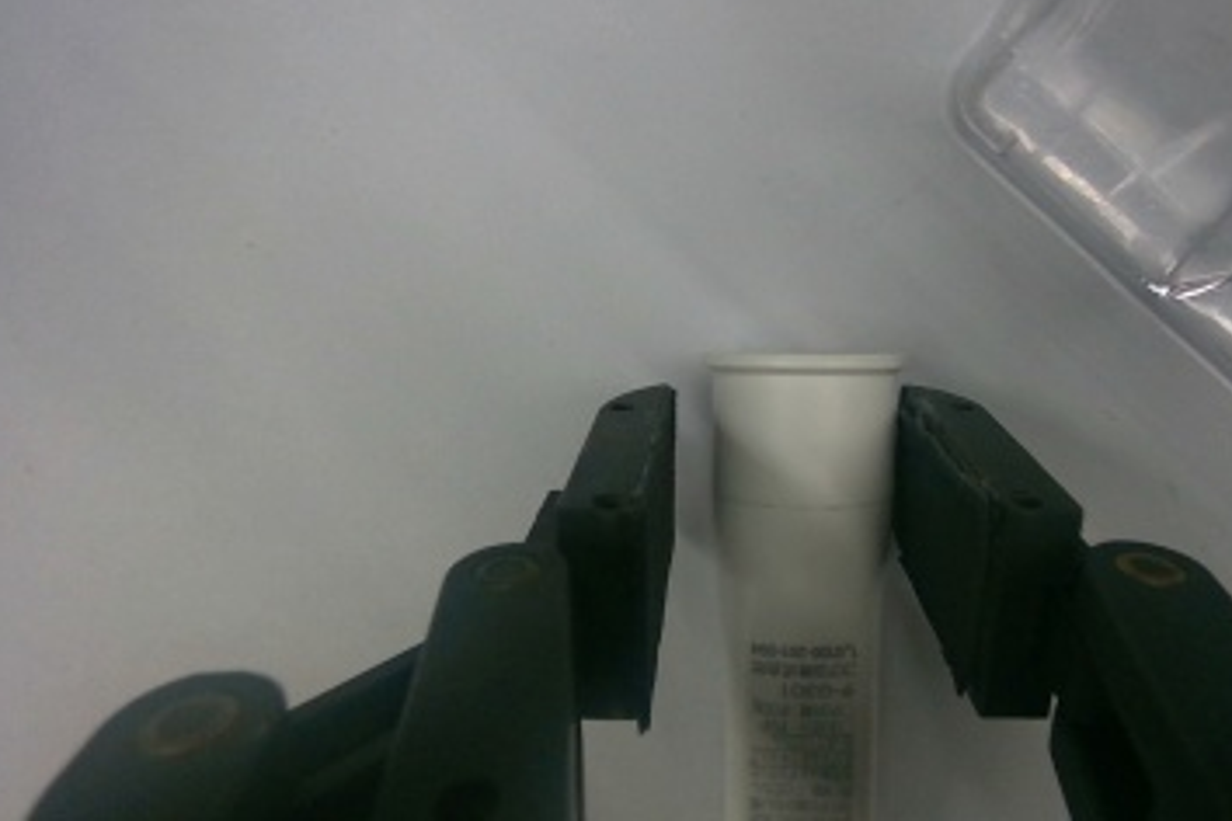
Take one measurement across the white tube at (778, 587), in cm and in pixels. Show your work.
Real span: about 1.7 cm
Edges: (725, 587), (878, 587)
Span in pixels = 878 - 725 = 153 px
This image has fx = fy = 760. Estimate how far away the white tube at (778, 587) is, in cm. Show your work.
Distance from the camera = focal length * real span / span in pixels = 760 * 1.7 / 153 = 8.4 cm
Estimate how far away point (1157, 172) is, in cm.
10.8
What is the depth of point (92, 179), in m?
0.12
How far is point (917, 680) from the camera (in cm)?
11.9
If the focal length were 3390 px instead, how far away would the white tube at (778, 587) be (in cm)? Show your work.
Distance from the camera = focal length * real span / span in pixels = 3390 * 1.7 / 153 = 37.7 cm
